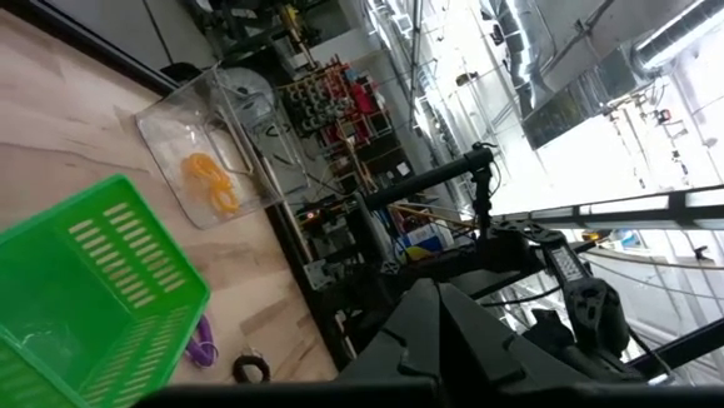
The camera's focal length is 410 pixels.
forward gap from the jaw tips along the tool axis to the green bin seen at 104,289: 18 cm
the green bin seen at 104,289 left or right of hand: left
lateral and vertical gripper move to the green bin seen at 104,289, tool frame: left 24 cm; down 9 cm
